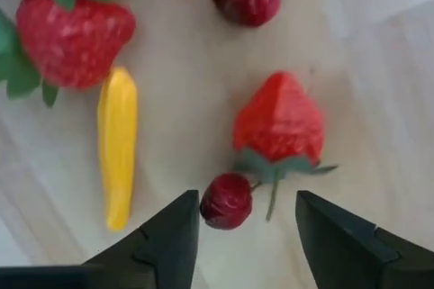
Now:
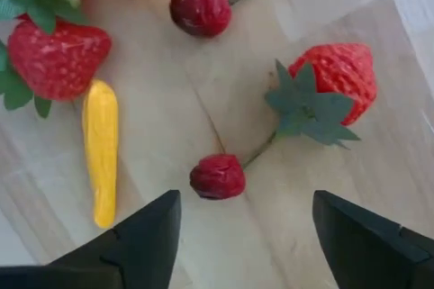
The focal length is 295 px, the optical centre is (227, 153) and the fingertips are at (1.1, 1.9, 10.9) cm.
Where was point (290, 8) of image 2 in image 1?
[340, 2]
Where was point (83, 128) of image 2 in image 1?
[98, 122]
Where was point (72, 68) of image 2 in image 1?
[94, 54]
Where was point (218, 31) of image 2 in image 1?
[262, 21]
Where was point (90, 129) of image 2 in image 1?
[108, 124]
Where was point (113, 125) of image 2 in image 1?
[133, 120]
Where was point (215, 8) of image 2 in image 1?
out of view
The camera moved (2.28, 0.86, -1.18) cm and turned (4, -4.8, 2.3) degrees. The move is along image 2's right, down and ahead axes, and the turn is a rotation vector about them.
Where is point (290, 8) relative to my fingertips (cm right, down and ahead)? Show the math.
Match in image 1: (340, 2)
Lens distortion: small
Corrected for the turn = (340, 2) rotated by (-4, 4.8, -2.3) degrees = (359, 18)
Shift in x = 359 − 290 = 69 px
Pixels from centre = 359 − 227 = 132 px
Depth = (focal length × move right − pixels from centre × move ahead) ÷ shift = (295 × 2.28 − 132 × (-1.18)) ÷ 69 = (672.6 − (-155.76)) ÷ 69 = 828.36 ÷ 69 = 12.0 cm
Right of the camera = (x − centre x) × depth ÷ focal length = (290 − 227) × 12.0 ÷ 295 = 2.6 cm
Down from the camera = (y − centre y) × depth ÷ focal length = (8 − 153) × 12.0 ÷ 295 = -5.9 cm
Offset = (right, down, depth) − fingertips = (2.6, -5.9, 12.0) − (1.1, 1.9, 10.9) = (1.5, -7.8, 1.1) cm
Between the fingers? no
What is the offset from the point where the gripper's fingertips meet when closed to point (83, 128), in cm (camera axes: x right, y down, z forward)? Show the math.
Match in image 1: (98, 122)
Lens distortion: small
Corrected for the turn = (98, 122) rotated by (-4, 4.8, -2.3) degrees = (126, 148)
Shift in x = 126 − 83 = 43 px
Pixels from centre = 126 − 227 = -101 px
Depth = (focal length × move right − pixels from centre × move ahead) ÷ shift = (295 × 2.28 − (-101) × (-1.18)) ÷ 43 = (672.6 − 119.18) ÷ 43 = 553.42 ÷ 43 = 12.9 cm
Right of the camera = (x − centre x) × depth ÷ focal length = (83 − 227) × 12.9 ÷ 295 = -6.3 cm
Down from the camera = (y − centre y) × depth ÷ focal length = (128 − 153) × 12.9 ÷ 295 = -1.1 cm
Offset = (right, down, depth) − fingertips = (-6.3, -1.1, 12.9) − (1.1, 1.9, 10.9) = (-7.4, -3.0, 2.0) cm
Between the fingers? no
